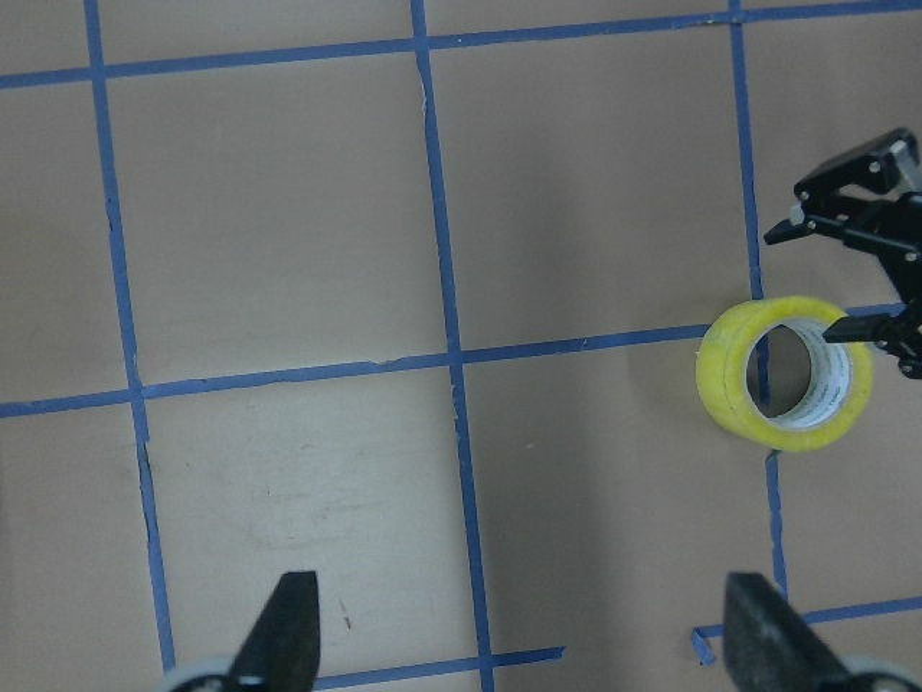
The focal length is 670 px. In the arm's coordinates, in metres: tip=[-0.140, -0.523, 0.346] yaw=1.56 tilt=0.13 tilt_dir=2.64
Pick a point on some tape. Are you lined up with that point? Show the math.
Tape: pixel (833, 402)
Spot straight below the gripper: (456, 426)
Offset right in the picture ≈ 0.274 m
Offset up in the picture ≈ 0.013 m
Picture right, in the arm's axes = (cos(yaw), sin(yaw)) = (cos(1.56), sin(1.56)) = (0.011, 1.000)
Picture up, in the arm's axes = (-sin(yaw), cos(yaw)) = (-1.000, 0.011)
Move = offset right × picture right + offset up × picture up = 0.274 × (0.011, 1.000) + 0.013 × (-1.000, 0.011) = (-0.010, 0.274) m
Target = tip + move = (-0.140, -0.523) + (-0.010, 0.274) = (-0.150, -0.249) m
Length of the move = √((-0.010)² + 0.274²) = 0.274 m
Lined up (within 0.02 m)? 0.274 ≥ 0.02, so no
